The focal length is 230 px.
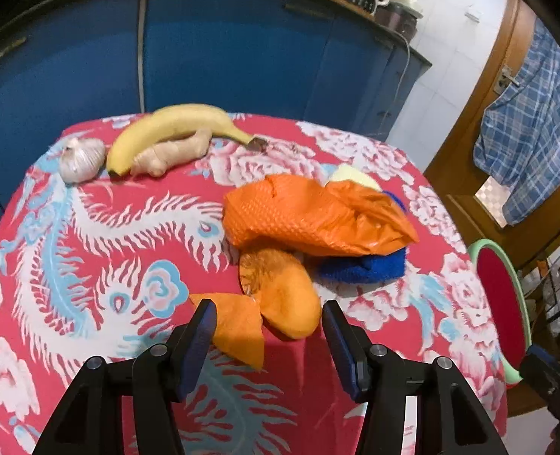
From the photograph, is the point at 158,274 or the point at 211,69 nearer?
the point at 158,274

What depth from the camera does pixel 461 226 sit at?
3.381 ft

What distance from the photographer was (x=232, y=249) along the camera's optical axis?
15.8 cm

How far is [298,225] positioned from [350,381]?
79mm

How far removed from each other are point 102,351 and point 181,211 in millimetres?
117

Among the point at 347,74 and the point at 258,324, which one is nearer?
the point at 258,324

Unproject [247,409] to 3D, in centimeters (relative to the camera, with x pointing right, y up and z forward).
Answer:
(-1.7, -9.6, 9.5)

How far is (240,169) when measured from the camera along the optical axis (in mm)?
214

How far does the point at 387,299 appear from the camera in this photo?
160 mm

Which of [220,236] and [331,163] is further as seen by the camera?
[331,163]

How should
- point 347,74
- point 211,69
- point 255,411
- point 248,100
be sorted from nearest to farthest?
point 255,411
point 211,69
point 248,100
point 347,74

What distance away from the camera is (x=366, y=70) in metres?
0.659

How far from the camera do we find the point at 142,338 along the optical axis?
106mm

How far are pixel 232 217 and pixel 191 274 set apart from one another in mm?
47

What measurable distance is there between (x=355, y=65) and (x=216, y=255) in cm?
78.4

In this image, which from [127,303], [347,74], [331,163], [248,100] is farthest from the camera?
[347,74]

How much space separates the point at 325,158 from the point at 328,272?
6.38 inches

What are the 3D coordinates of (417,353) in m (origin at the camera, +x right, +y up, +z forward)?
(0.105, -0.092, 0.134)

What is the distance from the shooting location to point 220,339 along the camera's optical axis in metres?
0.107

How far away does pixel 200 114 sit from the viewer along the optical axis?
220 millimetres

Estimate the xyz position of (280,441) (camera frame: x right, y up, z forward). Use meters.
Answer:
(0.002, -0.114, 0.086)

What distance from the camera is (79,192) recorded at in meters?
0.157

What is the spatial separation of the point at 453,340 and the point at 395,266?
0.345ft
